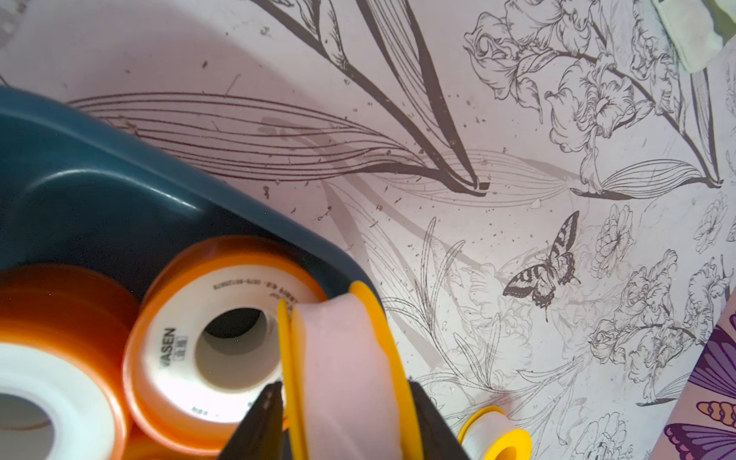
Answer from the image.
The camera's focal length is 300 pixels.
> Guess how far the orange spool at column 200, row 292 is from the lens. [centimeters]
9.2
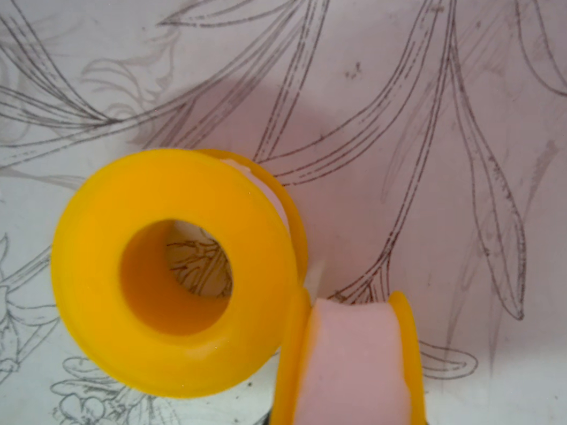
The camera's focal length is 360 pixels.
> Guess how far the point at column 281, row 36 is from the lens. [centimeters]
10.3
